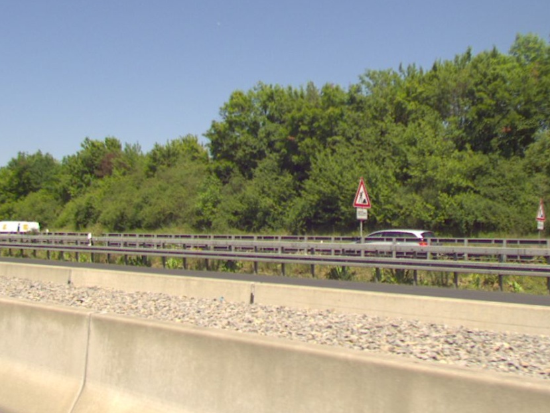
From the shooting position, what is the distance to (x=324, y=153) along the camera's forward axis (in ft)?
159

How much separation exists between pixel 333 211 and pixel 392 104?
988 centimetres

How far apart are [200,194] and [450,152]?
73.6 feet

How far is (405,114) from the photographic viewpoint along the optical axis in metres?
51.2

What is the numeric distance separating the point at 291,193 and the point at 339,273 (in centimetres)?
2988

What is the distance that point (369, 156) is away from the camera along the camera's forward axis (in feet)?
157

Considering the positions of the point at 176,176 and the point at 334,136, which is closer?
the point at 334,136

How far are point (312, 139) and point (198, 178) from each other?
1648 centimetres

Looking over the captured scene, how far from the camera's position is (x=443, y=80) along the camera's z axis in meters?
46.9

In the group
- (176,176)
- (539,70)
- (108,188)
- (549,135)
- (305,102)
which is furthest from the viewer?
(108,188)

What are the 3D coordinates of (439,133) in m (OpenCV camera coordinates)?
(11.52, -4.97, 46.60)

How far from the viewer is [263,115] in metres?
59.8

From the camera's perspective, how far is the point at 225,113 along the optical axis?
212ft

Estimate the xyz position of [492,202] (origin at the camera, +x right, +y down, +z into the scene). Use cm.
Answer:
(1341, -25, 4103)

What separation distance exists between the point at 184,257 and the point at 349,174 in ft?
81.3

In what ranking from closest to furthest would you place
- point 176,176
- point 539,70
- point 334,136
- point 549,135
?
point 549,135 → point 539,70 → point 334,136 → point 176,176

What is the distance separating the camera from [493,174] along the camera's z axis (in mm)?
41825

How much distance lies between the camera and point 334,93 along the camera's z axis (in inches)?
2057

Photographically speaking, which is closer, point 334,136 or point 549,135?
point 549,135

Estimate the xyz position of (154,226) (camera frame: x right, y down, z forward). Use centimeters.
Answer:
(-1180, 195, 6448)

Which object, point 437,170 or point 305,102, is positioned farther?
point 305,102

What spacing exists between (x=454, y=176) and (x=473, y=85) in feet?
21.8

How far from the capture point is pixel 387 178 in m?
45.4
